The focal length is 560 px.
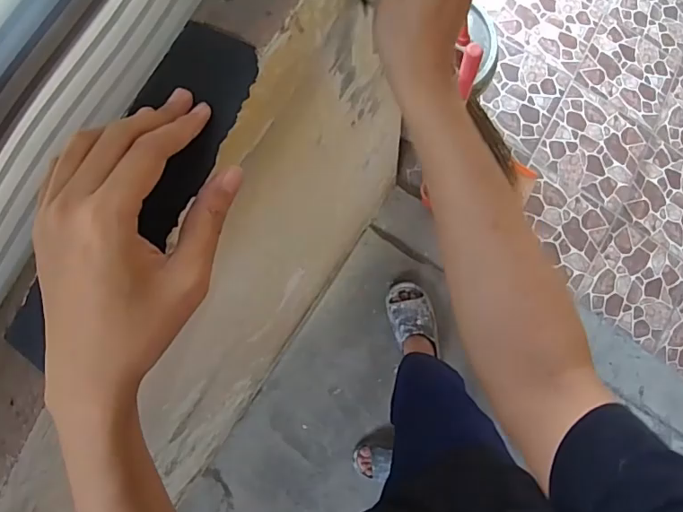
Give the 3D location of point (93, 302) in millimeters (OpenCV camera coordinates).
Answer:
(-115, 22, 238)

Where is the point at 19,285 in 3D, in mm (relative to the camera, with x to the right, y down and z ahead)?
(-195, 18, 296)

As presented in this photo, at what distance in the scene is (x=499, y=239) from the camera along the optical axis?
0.375m

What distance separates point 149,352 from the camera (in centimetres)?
26.0

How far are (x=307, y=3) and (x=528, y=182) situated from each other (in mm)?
1294

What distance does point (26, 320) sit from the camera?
0.293 meters

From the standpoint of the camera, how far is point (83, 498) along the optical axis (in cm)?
27.2

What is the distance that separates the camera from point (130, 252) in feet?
0.802

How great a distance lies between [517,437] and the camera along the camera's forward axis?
1.240ft

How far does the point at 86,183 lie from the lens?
0.240 meters

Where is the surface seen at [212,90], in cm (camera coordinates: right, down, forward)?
(-7.2, -9.4, 29.7)

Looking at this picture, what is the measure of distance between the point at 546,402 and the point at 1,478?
37.0 centimetres

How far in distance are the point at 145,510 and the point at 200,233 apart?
0.165 m

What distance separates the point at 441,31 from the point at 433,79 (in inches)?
1.38

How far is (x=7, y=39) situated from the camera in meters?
0.189

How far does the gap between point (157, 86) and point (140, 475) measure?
0.227 metres

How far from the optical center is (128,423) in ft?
0.878
